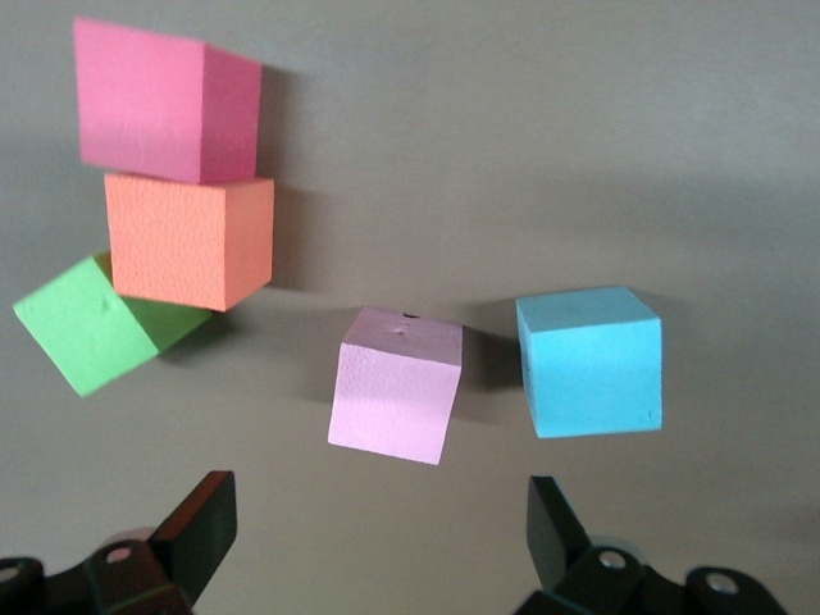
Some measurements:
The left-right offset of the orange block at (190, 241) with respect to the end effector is 10 cm to the left.
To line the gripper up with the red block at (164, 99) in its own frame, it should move 10 cm to the left and 15 cm up.
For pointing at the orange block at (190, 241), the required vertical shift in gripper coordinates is up.
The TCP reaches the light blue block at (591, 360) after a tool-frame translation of 10 cm to the right, 3 cm up and 8 cm forward.
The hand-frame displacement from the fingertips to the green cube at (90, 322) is 16 cm to the left, 5 cm up and 10 cm forward.
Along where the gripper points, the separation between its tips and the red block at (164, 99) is 7 cm.
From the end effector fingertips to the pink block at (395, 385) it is 9 cm.
